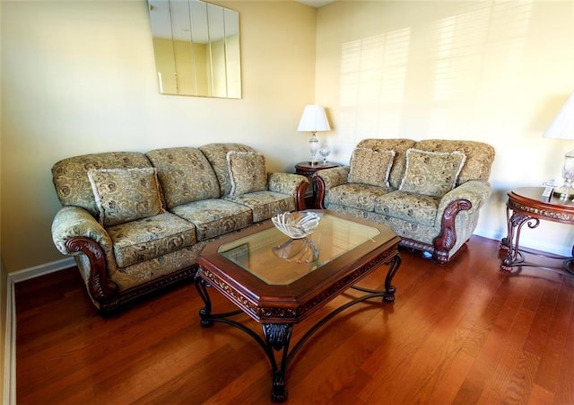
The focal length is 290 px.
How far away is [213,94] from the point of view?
303 cm

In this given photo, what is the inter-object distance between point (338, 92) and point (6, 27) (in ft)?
10.7

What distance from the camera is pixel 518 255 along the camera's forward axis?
255 cm

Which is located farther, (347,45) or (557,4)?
(347,45)

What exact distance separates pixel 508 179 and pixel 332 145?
212 cm

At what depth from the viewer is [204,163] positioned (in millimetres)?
2762

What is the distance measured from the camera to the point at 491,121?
2781mm

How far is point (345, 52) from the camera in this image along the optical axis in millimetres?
3695

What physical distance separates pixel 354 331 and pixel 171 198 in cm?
178

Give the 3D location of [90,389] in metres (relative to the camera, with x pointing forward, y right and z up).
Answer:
(1.33, -0.91, -0.87)

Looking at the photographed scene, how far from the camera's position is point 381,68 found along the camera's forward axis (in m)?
3.42

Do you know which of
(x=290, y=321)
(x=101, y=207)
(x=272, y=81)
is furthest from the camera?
(x=272, y=81)

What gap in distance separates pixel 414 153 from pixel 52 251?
3411mm

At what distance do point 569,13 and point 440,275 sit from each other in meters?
2.33

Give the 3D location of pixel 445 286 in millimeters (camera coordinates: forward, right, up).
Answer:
(2104, 1164, -620)

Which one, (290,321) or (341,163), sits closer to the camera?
(290,321)

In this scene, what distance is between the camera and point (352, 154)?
3400 mm

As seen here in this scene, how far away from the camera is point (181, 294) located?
2.04m

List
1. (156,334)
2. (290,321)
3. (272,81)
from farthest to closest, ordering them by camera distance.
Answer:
(272,81), (156,334), (290,321)

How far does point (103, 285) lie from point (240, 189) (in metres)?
1.42

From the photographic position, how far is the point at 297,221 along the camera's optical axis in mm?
1979

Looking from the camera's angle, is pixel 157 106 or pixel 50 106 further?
pixel 157 106

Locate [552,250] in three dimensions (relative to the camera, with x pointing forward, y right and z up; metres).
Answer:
(2.63, 2.45, -0.44)
